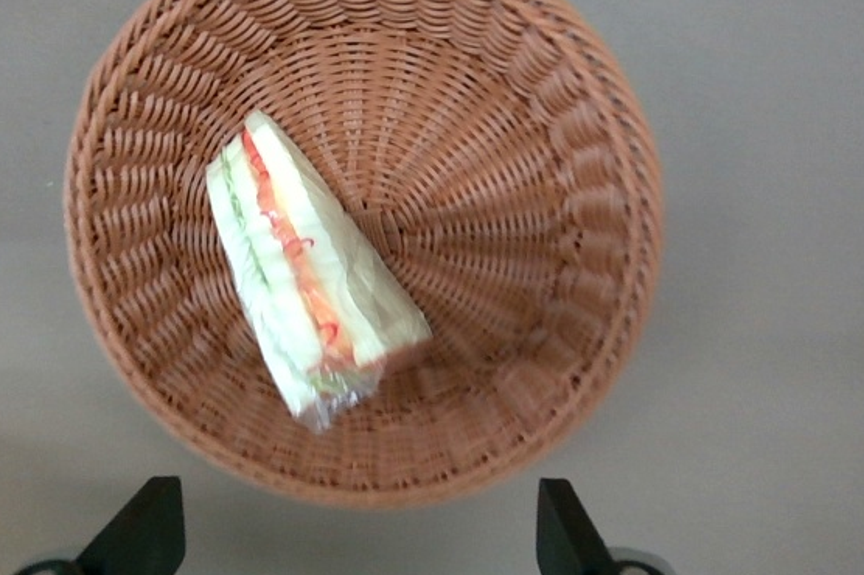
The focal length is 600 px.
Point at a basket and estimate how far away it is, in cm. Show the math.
Location: (530, 146)
Opposite edges: (159, 416), (569, 6)
Size in the image = sqrt((569 - 159)^2 + (416 - 6)^2) = 580 px
Physical size ≈ 28.6 cm
Distance from the camera = focal length * physical size / size in the image = 600 * 28.6 / 580 = 29.6 cm
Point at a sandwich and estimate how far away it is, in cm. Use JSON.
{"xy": [310, 280], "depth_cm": 24.9}
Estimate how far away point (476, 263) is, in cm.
33.5
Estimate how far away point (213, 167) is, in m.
0.30
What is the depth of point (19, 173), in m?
0.34
